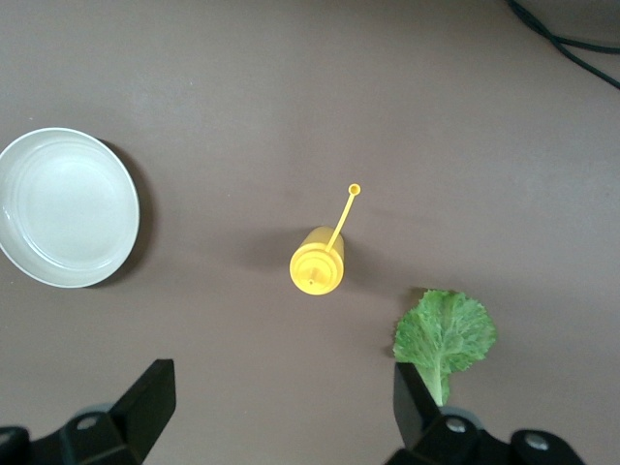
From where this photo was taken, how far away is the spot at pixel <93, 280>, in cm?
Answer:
~47.7 cm
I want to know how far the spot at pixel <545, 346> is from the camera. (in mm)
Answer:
~463 mm
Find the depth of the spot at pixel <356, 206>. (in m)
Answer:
~0.459 m
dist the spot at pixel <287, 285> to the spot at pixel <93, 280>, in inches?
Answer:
~9.8 in
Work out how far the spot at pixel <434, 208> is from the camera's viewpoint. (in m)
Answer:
~0.452 m
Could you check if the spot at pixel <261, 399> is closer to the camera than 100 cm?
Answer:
yes
